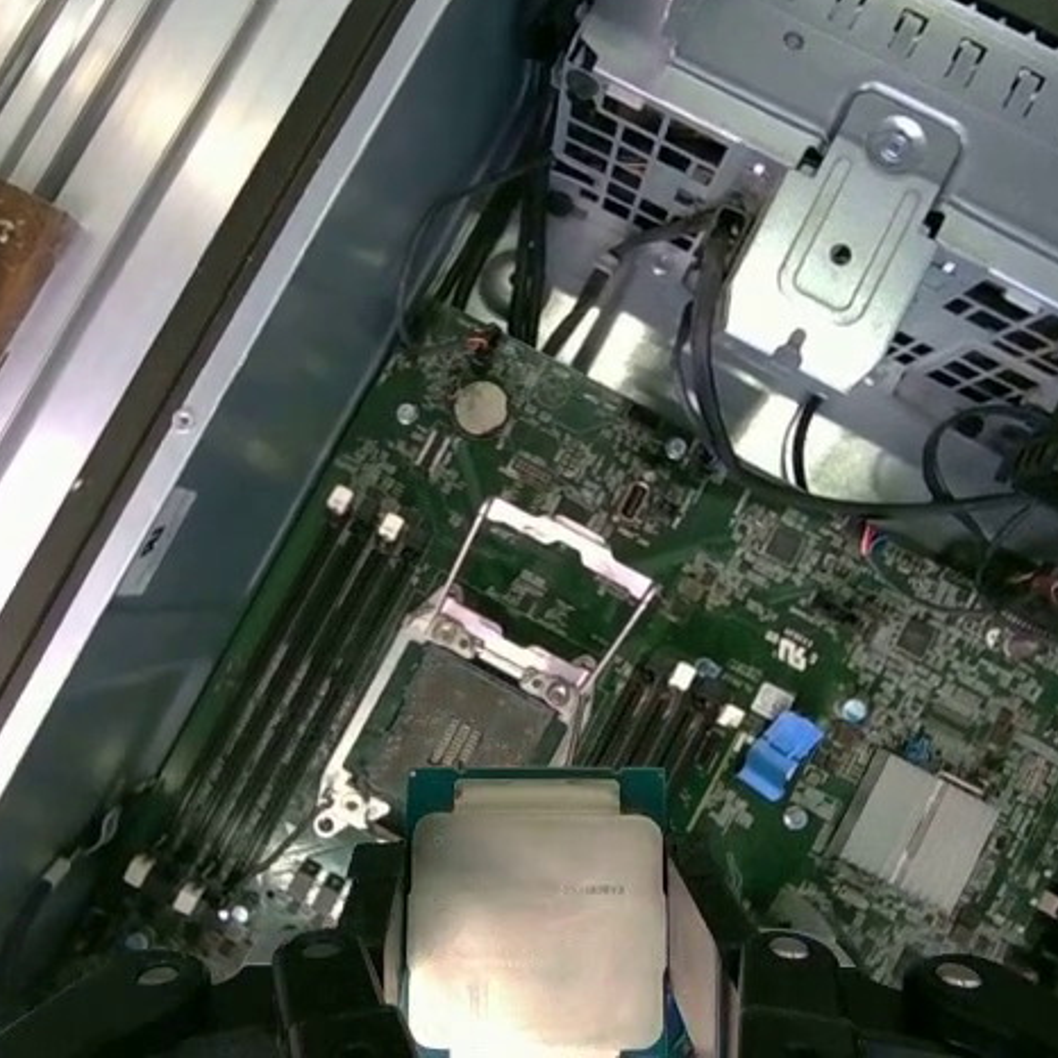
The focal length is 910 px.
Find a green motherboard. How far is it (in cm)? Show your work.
Position in the image: (913, 836)
Opposite edges: (273, 566), (1013, 948)
Span in the image = sqrt((1013 - 273)**2 + (948 - 566)**2) = 833 px
Actual span ~ 29.9 cm
Distance = focal length * actual span / span in the image = 910 * 29.9 / 833 = 32.7 cm
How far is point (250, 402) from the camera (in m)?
0.213
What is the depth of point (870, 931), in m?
0.319
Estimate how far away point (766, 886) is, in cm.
32.2
